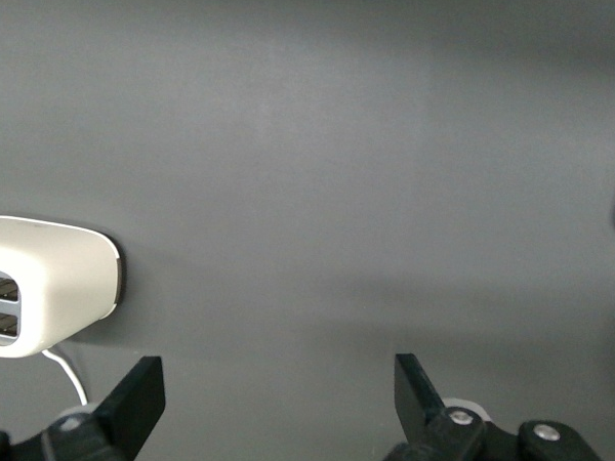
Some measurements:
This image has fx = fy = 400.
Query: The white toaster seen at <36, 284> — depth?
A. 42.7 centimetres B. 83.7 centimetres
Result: A
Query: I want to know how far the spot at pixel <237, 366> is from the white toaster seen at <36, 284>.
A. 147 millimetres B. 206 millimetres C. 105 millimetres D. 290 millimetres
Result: D
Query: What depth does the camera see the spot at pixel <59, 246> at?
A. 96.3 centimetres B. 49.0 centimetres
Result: B
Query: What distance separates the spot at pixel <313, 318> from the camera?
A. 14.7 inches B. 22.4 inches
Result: B
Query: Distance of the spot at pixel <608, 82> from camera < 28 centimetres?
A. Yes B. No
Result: B
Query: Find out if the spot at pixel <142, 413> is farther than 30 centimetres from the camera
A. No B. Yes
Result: A
